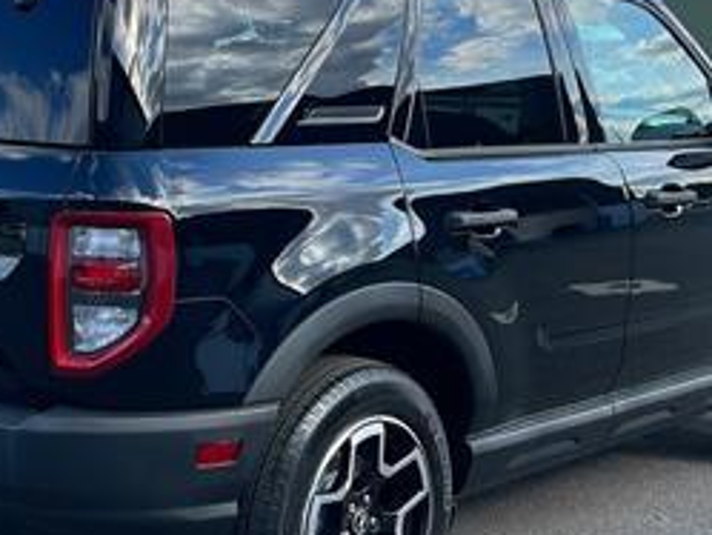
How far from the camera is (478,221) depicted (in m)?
4.12

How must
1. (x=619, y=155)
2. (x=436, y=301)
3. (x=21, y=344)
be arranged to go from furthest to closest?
(x=619, y=155), (x=436, y=301), (x=21, y=344)

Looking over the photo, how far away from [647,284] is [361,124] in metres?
1.36

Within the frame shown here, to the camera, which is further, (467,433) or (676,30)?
(676,30)

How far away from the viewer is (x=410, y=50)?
4093mm

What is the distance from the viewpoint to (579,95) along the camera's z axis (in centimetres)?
469

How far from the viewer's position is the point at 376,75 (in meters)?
3.98

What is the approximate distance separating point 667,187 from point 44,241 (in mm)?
2314

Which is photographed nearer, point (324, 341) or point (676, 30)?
point (324, 341)

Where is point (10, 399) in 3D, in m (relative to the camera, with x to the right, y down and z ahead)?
(-0.79, 0.30, 3.42)

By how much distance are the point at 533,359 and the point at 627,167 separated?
741 millimetres

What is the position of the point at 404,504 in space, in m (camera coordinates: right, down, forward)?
(0.12, 0.62, 4.05)

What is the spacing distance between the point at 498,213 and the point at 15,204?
1425mm

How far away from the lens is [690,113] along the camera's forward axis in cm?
521

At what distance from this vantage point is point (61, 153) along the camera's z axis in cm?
338

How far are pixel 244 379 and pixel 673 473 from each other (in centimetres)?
278

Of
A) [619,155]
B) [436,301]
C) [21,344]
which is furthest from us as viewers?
[619,155]

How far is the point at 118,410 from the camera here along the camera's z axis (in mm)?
3360

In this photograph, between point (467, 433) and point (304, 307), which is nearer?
point (304, 307)

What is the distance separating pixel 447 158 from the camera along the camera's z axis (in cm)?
411

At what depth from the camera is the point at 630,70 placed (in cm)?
497

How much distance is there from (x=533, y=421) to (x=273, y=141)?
51.8 inches

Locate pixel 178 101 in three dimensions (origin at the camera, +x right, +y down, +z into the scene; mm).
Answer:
(-408, -383, 3480)
